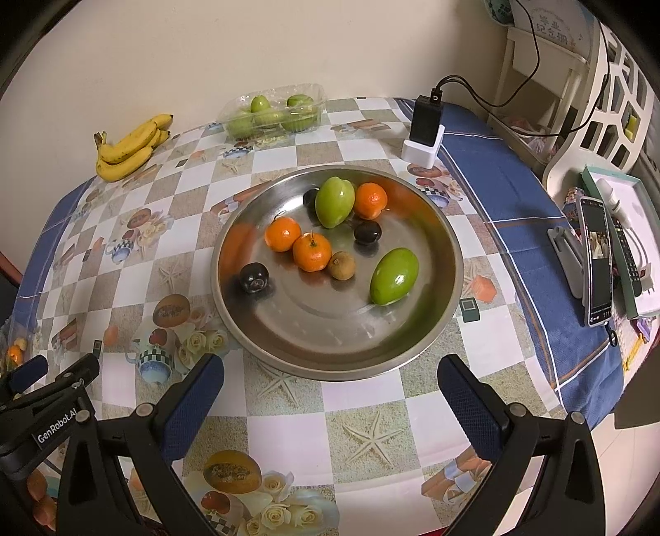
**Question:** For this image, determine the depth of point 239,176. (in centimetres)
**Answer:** 33.3

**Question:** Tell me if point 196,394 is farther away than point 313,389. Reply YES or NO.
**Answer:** NO

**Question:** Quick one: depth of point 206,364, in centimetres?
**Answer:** 9.1

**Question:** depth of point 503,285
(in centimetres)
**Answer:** 23.1

